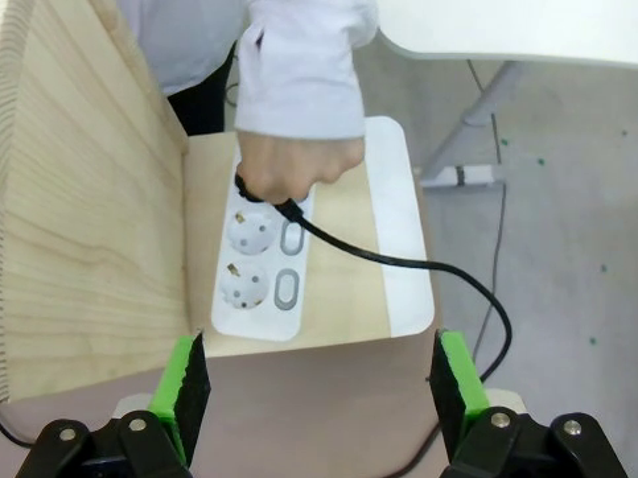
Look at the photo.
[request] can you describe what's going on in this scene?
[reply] a person in a white long-sleeved top is holding a black plug at a white power strip resting on a light wooden surface. a black cable curves away to the right, and two gripper fingers with green and black pads show at the bottom. there's a grey floor and part of a white table in the background.
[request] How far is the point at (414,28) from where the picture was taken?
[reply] 52.1 cm
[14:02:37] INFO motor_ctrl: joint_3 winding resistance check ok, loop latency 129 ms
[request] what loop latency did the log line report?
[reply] 129 ms
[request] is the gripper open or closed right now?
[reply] open
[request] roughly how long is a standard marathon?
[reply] a marathon is about 42.2 kilometres, or 26.2 miles, long.
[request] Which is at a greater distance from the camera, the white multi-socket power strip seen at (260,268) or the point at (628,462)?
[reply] The point at (628,462)
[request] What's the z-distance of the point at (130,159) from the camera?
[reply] 26.4 cm
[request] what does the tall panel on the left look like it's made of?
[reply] it looks like it's made of light-coloured wood.
